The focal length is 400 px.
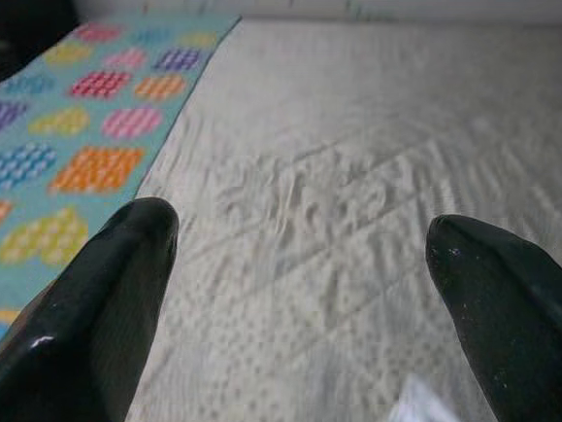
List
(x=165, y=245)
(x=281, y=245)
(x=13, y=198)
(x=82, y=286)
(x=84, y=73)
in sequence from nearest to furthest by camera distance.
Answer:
(x=82, y=286)
(x=165, y=245)
(x=281, y=245)
(x=13, y=198)
(x=84, y=73)

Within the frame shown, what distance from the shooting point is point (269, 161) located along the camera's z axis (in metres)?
0.699

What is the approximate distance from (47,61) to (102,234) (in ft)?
3.853

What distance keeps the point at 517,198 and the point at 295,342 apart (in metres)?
0.435

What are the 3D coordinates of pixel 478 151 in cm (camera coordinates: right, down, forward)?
(36.2, -11.0, 72.0)

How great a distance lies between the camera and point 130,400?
0.076 meters

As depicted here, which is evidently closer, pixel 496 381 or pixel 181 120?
pixel 496 381

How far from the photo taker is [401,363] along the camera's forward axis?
16.49 inches

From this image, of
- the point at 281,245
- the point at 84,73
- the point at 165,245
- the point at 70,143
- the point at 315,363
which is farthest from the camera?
the point at 84,73

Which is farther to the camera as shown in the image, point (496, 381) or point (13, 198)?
point (13, 198)

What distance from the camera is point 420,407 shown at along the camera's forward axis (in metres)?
0.384

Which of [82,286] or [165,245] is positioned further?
[165,245]

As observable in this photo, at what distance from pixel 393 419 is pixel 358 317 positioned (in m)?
0.114

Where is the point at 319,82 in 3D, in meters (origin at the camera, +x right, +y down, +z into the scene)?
(0.094, -0.311, 0.942)

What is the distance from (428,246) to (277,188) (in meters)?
0.544

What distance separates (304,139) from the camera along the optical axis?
753 mm

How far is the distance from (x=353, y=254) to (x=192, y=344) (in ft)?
0.775

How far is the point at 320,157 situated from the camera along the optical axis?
70.8cm

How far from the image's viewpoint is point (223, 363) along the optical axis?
16.60 inches

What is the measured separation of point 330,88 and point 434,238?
871mm

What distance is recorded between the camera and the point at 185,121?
808 millimetres

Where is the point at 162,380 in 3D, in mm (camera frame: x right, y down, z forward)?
(-122, 175, 408)

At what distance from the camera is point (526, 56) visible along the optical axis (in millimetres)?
1063
